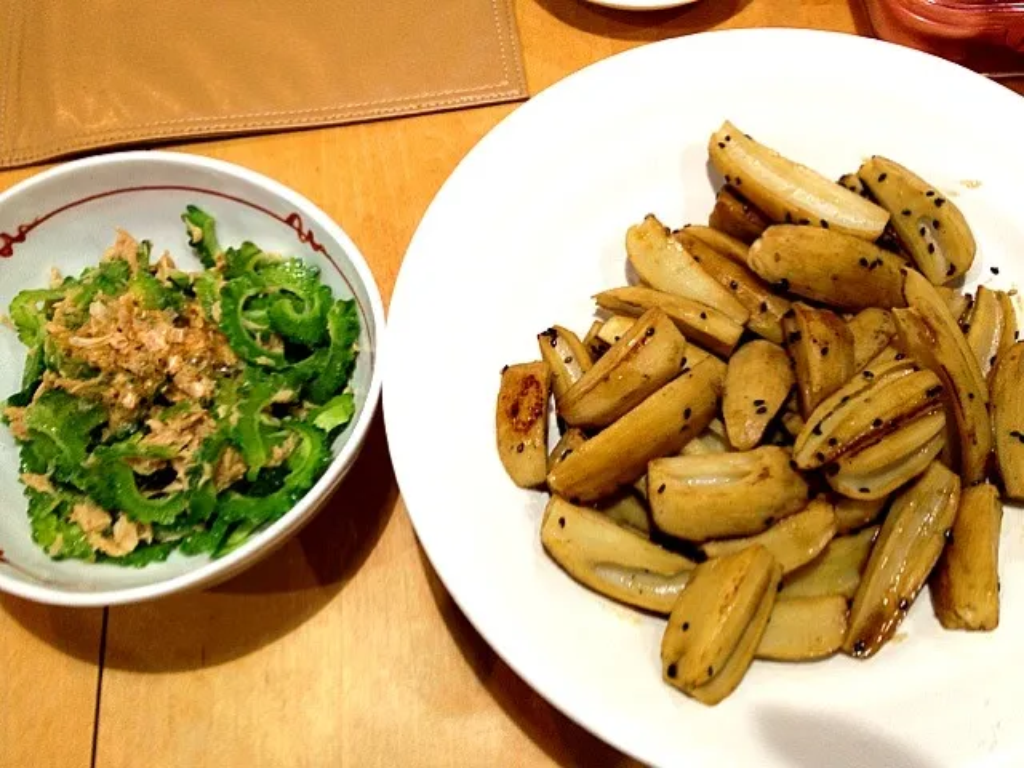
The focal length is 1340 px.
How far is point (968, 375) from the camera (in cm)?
43.3
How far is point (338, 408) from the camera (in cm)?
47.1
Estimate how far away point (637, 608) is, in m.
0.43
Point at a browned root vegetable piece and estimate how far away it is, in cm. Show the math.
Pixel: (903, 559)
Edge pixels: (855, 655), (946, 469)
Size in the image = sqrt((946 - 855)^2 + (655 - 469)^2) = 207 px
True size ≈ 6.4 cm
Depth = focal length * true size / size in the image = 1340 * 6.4 / 207 = 41.4 cm
